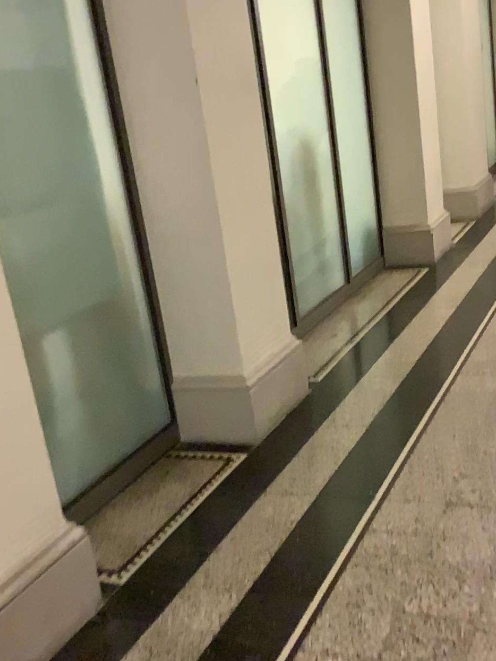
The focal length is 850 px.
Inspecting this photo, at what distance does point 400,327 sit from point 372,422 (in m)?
1.30

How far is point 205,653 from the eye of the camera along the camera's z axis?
2.12 m

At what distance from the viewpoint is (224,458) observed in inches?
133

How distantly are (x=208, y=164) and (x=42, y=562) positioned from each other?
1623mm

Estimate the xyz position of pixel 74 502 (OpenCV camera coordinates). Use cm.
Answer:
(-61, 60, 295)

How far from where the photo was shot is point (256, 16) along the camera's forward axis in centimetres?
446

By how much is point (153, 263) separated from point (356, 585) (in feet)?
5.27

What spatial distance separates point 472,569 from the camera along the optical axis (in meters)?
2.33

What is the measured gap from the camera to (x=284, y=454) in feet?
10.9

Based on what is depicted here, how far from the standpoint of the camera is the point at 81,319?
3.07 metres

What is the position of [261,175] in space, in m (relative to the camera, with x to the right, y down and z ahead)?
(0.06, -0.66, 3.63)

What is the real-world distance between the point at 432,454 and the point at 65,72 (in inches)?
75.2

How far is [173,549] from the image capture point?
267cm

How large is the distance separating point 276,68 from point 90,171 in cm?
194

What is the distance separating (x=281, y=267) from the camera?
4197 mm

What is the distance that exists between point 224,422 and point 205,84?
1.32 m

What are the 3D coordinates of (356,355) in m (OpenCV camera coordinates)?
(0.56, 0.13, 4.35)

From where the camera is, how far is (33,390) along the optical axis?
2793 millimetres
